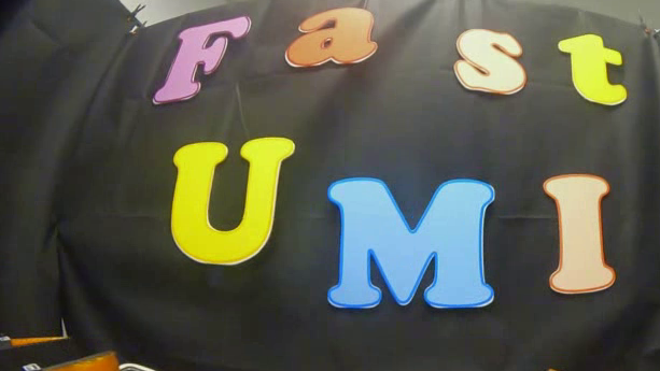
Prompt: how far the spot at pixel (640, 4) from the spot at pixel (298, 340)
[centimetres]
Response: The distance is about 154.8 cm.

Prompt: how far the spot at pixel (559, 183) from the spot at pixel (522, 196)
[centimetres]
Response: The distance is about 9.1 cm.

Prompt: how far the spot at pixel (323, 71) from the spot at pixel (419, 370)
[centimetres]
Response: The distance is about 75.8 cm.

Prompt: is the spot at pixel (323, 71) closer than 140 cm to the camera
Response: Yes.

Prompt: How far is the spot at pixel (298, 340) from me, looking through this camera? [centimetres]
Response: About 64.7 cm from the camera.

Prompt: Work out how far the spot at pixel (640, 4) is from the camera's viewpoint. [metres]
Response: Roughly 0.675 m from the viewpoint.

